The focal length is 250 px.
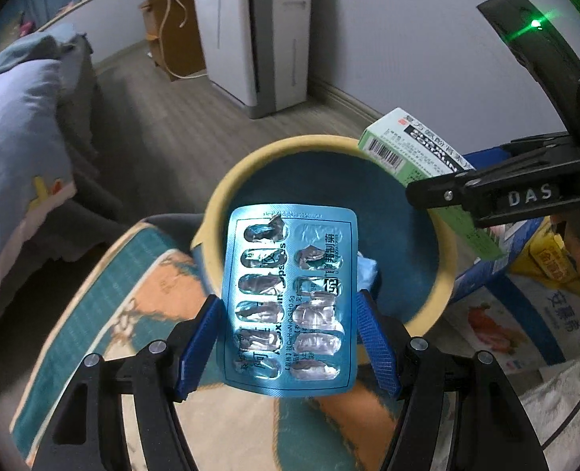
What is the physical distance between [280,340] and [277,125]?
0.737 meters

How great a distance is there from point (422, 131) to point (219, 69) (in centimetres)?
82.8

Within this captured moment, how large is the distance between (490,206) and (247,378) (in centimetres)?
13.5

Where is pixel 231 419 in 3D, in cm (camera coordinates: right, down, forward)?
(-5.1, 16.0, 16.4)

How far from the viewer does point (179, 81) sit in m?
0.952

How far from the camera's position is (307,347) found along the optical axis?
100 mm

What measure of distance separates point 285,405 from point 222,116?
2.747ft

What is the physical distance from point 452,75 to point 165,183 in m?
0.782

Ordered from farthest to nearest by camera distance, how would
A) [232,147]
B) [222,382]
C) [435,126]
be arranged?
[232,147], [435,126], [222,382]

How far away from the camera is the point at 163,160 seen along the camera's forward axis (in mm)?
650

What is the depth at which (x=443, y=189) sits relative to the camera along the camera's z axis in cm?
11.3

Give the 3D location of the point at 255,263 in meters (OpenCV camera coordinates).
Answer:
(-0.016, 0.013, 0.117)

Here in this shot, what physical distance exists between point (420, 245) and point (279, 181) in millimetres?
191

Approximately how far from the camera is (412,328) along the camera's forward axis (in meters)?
0.176

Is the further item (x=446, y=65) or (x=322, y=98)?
(x=322, y=98)

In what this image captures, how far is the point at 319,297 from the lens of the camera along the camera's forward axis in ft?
0.360

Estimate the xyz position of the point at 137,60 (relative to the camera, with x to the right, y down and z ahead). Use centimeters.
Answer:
(-123.9, -142.4, 131.7)

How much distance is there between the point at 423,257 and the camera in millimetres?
253

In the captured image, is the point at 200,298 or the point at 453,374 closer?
the point at 453,374

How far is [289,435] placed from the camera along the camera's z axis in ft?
0.517

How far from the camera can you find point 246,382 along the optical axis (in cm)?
9.6

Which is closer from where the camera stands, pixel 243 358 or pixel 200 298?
pixel 243 358

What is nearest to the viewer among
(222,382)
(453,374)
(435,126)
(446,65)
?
(453,374)
